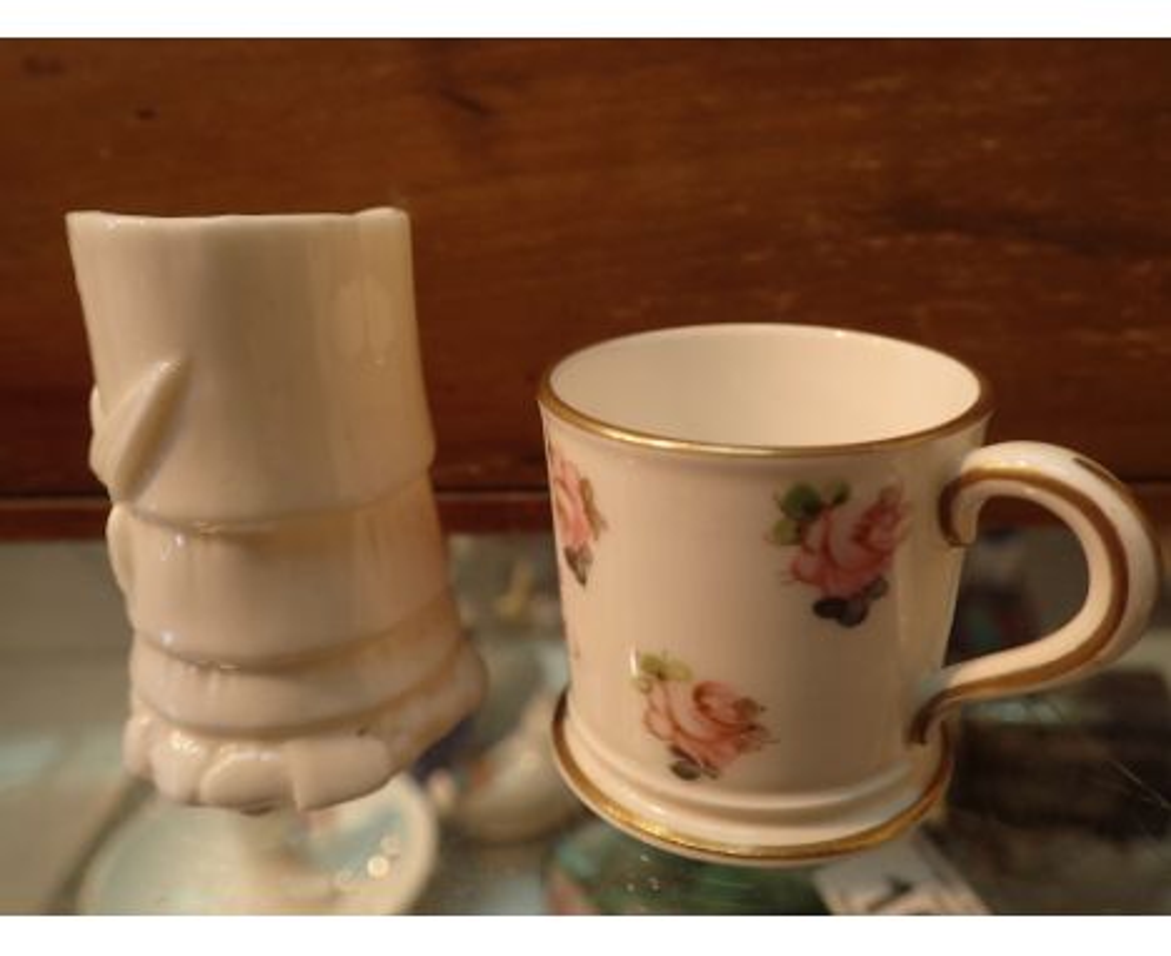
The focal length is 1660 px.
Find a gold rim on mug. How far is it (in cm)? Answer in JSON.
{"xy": [744, 449], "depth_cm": 15.3}
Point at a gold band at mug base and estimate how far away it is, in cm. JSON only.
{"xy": [744, 852], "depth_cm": 16.8}
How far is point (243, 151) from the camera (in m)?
0.214
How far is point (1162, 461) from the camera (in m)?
0.231
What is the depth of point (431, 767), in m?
0.188
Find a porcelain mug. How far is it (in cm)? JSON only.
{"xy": [794, 581], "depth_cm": 15.8}
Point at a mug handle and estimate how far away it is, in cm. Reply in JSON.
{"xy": [1104, 564], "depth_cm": 15.5}
